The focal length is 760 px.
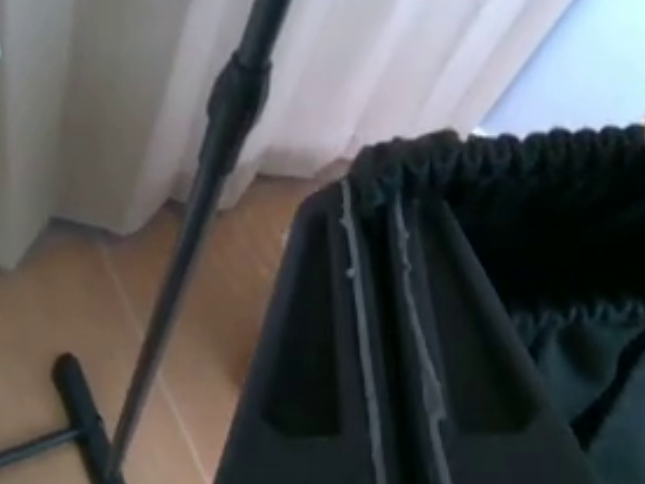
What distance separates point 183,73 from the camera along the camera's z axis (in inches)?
40.94

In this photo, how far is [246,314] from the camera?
1.379 metres

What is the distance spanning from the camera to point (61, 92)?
1.026 meters

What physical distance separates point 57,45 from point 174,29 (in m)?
0.147

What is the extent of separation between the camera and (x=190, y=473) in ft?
3.848

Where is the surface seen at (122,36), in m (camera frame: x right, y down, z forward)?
(-0.255, -0.263, 0.964)

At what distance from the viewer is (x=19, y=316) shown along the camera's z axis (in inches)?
47.86

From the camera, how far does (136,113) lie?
3.580 feet

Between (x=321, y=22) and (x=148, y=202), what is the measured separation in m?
0.437

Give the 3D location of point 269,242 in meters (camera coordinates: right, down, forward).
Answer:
(-0.102, 0.000, 1.494)

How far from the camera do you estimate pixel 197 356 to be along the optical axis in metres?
1.299

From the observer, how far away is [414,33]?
113.5 cm

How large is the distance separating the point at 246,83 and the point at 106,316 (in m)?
0.898

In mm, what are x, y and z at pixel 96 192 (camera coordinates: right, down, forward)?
(-369, -81, 1240)

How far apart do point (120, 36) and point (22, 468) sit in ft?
2.058

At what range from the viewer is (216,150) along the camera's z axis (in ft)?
1.662
